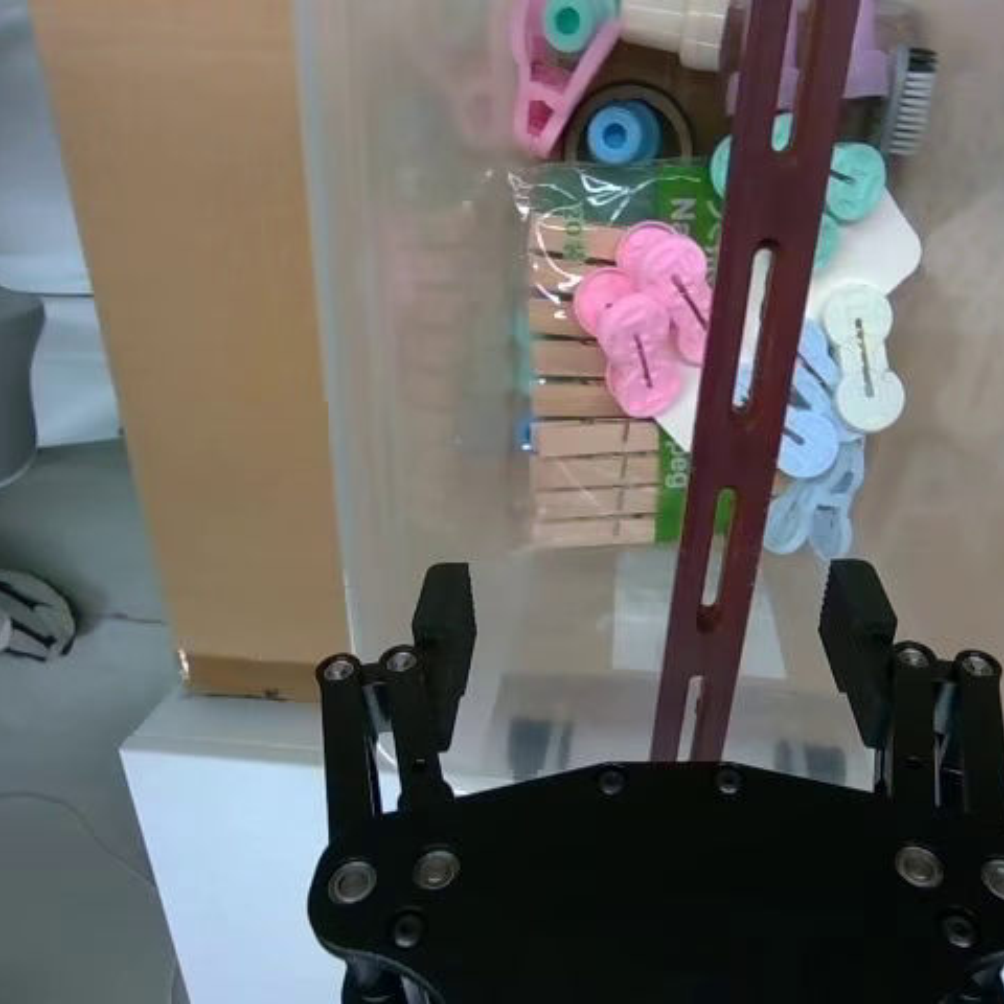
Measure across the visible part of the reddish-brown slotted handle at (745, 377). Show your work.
True size ≈ 1.7 cm
Edges: (704, 371), (789, 385)
Size in the image = sqrt((789 - 704)^2 + (385 - 371)^2) = 86 px
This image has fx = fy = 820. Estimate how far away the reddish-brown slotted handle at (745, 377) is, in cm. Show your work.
Distance from the camera = focal length * true size / size in the image = 820 * 1.7 / 86 = 16.2 cm
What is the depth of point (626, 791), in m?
0.12
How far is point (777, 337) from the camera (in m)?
0.16
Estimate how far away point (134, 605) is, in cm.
105.5
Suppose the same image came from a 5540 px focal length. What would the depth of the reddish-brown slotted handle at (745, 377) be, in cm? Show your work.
Distance from the camera = focal length * true size / size in the image = 5540 * 1.7 / 86 = 109.5 cm
